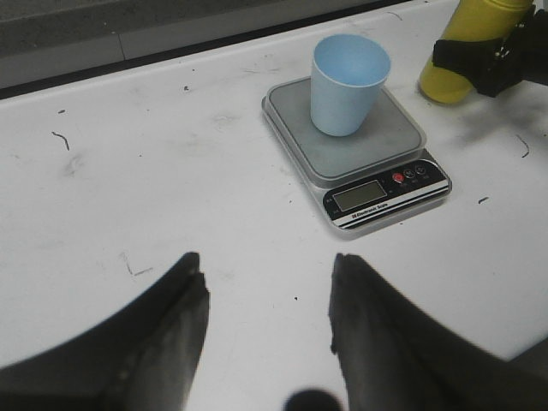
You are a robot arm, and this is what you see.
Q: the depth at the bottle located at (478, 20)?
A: Around 44.0 cm
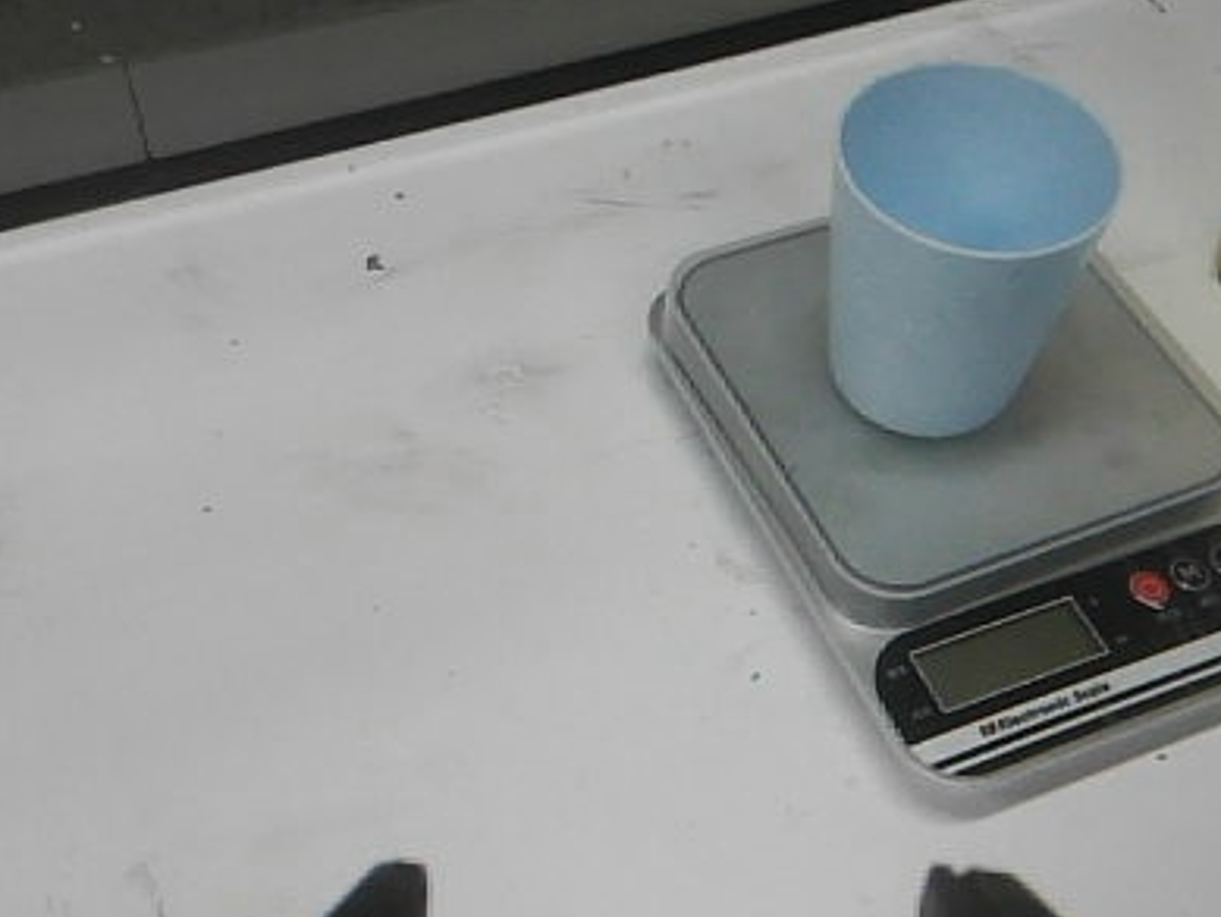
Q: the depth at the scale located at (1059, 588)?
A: Around 44.4 cm
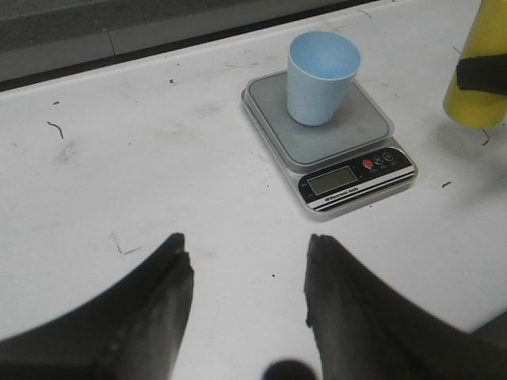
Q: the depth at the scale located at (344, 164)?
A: Around 44.3 cm
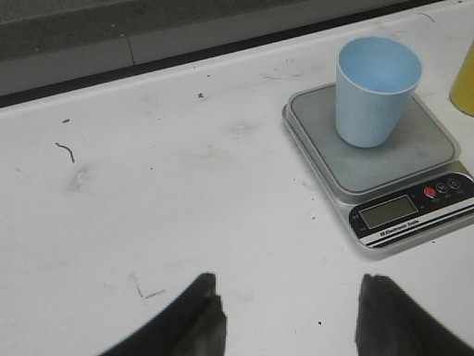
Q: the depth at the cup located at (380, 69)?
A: Around 43.3 cm
